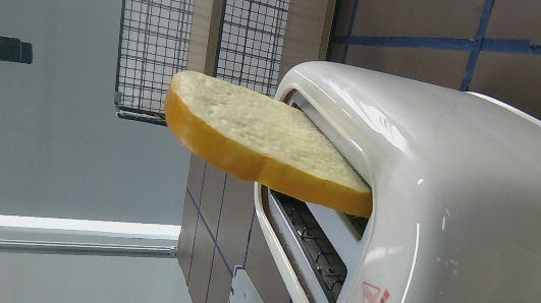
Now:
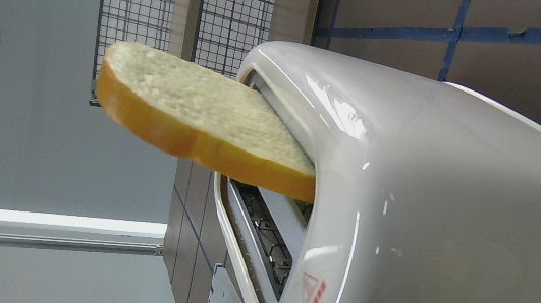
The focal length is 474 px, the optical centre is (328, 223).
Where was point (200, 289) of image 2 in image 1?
[218, 290]
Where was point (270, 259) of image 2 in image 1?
[317, 267]
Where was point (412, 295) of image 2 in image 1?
[468, 301]
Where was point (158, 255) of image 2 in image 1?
[172, 257]
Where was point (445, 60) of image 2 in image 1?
[467, 69]
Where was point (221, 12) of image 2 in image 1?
[237, 21]
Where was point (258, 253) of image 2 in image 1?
[306, 262]
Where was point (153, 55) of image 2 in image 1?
[210, 84]
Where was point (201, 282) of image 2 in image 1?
[219, 283]
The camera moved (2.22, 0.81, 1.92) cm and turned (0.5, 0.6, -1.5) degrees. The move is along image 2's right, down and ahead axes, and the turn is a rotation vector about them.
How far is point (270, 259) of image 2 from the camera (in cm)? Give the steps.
In image 1: (317, 267)
Lens distortion: small
With the camera's turn undone = (317, 267) rotated by (-0.5, -0.6, 1.5) degrees = (311, 271)
Shift in x = 311 - 270 = 41 px
Pixels from centre = 311 - 328 = -17 px
Depth = (focal length * move right - pixels from centre * move ahead) / shift = (474 * 2.22 - (-17) * 1.92) / 41 = (1052.28 - (-32.64)) / 41 = 1084.92 / 41 = 26.5 cm
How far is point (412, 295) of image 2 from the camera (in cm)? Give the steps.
In image 1: (468, 301)
Lens distortion: small
With the camera's turn undone = (468, 301) rotated by (-0.5, -0.6, 1.5) degrees = (461, 309)
Shift in x = 461 - 412 = 49 px
Pixels from centre = 461 - 328 = 133 px
Depth = (focal length * move right - pixels from centre * move ahead) / shift = (474 * 2.22 - 133 * 1.92) / 49 = (1052.28 - 255.36) / 49 = 796.92 / 49 = 16.3 cm
